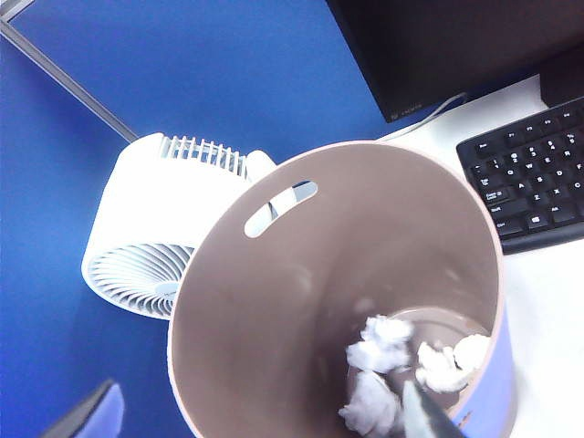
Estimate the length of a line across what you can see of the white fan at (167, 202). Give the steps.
Real span ≈ 21.1 cm
Edge pixels: (102, 296), (210, 141)
Apparent span = √((210 − 102)² + (296 − 141)²) = 189 px
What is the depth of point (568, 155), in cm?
44.7
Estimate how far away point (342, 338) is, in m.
0.44
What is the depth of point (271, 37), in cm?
49.6
